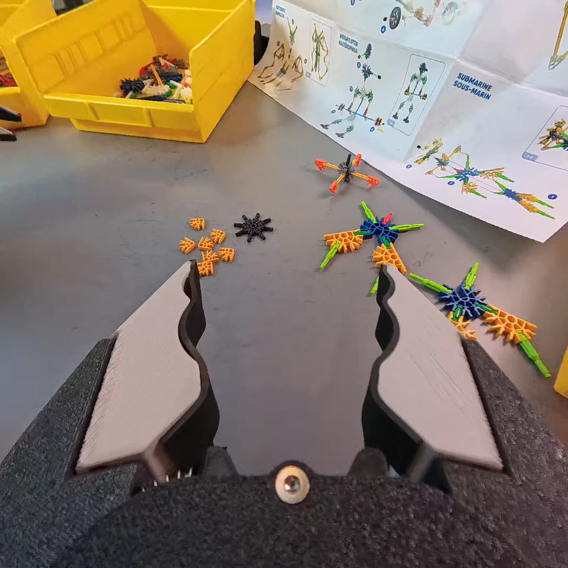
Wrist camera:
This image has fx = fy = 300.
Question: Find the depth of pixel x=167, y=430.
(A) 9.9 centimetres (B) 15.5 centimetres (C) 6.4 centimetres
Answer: (C) 6.4 centimetres

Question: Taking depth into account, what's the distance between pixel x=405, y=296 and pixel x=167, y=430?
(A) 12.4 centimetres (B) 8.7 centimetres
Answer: (B) 8.7 centimetres

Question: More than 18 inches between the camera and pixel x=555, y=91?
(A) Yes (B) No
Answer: (B) No

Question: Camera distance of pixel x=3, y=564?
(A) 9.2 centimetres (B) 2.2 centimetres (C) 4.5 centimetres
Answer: (C) 4.5 centimetres

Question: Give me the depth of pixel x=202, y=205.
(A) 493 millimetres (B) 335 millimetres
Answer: (B) 335 millimetres

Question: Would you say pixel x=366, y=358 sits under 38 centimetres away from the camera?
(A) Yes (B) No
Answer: (A) Yes

